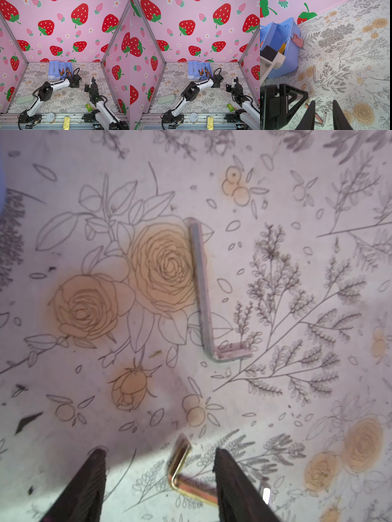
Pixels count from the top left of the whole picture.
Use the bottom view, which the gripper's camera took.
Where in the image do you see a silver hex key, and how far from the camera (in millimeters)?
(203, 289), 108 millimeters

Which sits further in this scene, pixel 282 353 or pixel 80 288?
pixel 282 353

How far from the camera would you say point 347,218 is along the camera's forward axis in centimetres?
15.0

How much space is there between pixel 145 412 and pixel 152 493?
0.136ft

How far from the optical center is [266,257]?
12.7 centimetres

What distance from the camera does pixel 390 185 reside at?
0.535 feet

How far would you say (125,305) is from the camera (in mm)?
96

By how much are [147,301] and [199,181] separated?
0.192ft

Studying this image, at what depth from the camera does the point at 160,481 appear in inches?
4.30

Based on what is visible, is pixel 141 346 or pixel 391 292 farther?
pixel 391 292

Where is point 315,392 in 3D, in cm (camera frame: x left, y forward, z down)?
(-7.3, 15.1, 4.0)

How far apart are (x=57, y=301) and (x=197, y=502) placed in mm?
122

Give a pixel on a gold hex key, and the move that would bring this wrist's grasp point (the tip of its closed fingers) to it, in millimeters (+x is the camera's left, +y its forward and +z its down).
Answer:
(194, 492), offset (-14, 27, 30)

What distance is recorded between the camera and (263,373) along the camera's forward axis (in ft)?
0.43

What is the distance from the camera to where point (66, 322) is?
86 millimetres

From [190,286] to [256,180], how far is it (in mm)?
62

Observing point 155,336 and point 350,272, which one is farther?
point 350,272

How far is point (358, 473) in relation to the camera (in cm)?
17.6

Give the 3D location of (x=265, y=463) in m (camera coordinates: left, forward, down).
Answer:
(-0.041, 0.138, 0.078)
